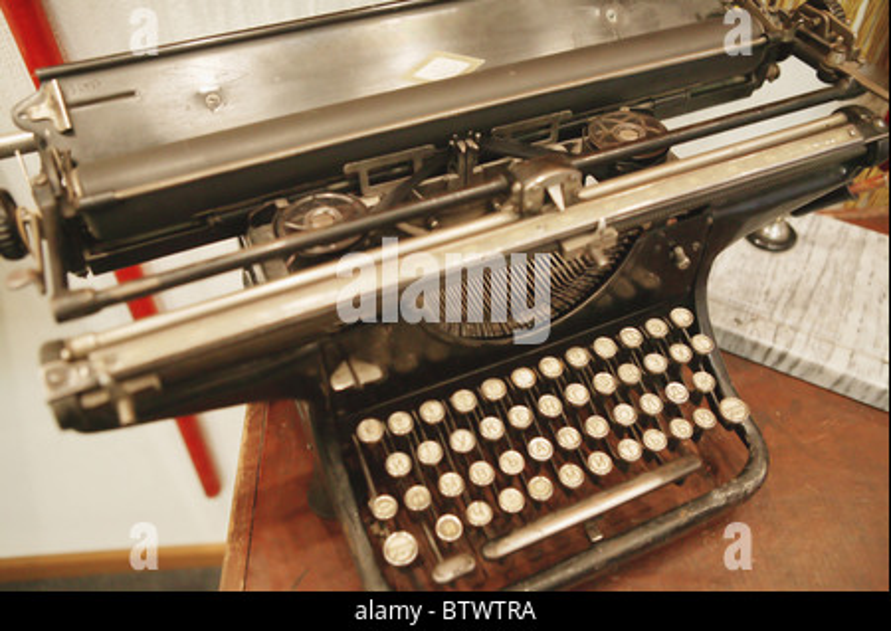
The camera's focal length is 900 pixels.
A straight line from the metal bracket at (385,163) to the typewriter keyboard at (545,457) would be 9 in long.
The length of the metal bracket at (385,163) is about 2 in.
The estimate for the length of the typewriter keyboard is 10 in.
